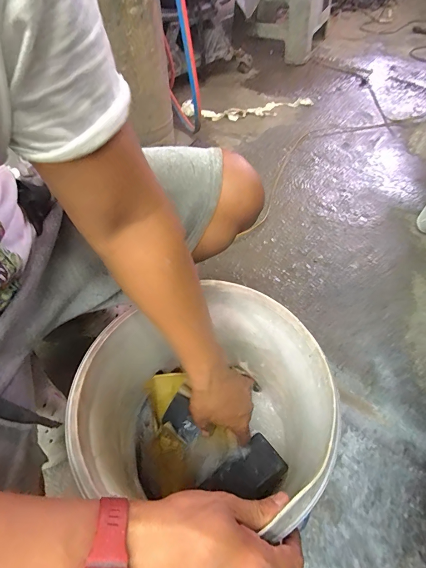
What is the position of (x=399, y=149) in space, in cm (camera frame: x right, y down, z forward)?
(68.0, -49.0, 119.2)

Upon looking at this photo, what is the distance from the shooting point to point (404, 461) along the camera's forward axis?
58.2 centimetres

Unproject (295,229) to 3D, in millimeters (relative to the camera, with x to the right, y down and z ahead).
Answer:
(243, -160, 957)

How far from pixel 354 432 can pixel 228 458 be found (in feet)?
0.849

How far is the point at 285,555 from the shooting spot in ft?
0.865

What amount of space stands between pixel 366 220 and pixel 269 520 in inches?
34.92

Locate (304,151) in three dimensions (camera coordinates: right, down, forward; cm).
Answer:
(33.8, -48.8, 119.9)

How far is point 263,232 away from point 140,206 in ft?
2.245

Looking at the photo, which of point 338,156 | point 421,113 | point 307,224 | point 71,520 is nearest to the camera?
point 71,520

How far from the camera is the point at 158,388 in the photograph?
0.537m

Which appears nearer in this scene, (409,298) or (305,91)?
(409,298)

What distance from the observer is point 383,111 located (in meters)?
1.364

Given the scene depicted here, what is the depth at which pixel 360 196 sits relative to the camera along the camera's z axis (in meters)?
1.023

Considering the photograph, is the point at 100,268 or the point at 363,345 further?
the point at 363,345

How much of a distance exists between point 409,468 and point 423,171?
94.2 centimetres

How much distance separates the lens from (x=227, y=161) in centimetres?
45.5

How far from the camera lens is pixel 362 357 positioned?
0.713 meters

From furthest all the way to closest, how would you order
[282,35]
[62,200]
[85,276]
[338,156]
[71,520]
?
1. [282,35]
2. [338,156]
3. [85,276]
4. [62,200]
5. [71,520]

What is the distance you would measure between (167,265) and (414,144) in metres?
1.260

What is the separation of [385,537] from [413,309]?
46.9 centimetres

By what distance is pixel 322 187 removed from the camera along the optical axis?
1.067 m

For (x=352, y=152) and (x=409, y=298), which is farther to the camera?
(x=352, y=152)

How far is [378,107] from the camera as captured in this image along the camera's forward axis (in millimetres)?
1376
